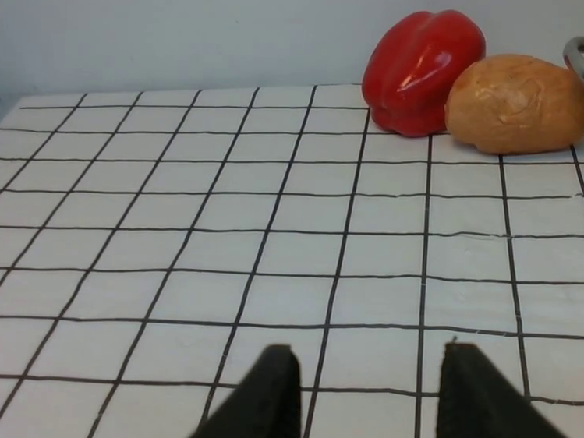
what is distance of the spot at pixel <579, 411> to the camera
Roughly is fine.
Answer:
The z-distance from the camera to the spot at pixel <579, 411> is 27 centimeters.
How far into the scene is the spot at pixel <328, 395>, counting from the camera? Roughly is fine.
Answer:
The z-distance from the camera to the spot at pixel <328, 395> is 30 centimeters.
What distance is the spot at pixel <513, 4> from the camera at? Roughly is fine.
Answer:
The spot at pixel <513, 4> appears at a camera distance of 49 centimeters.
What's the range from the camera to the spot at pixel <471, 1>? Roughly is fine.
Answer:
The spot at pixel <471, 1> sits 49 centimeters from the camera.
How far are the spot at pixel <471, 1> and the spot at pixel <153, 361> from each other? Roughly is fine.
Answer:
The 3D distance between the spot at pixel <471, 1> and the spot at pixel <153, 361> comes to 33 centimeters.
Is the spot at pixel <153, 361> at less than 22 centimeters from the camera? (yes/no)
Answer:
no
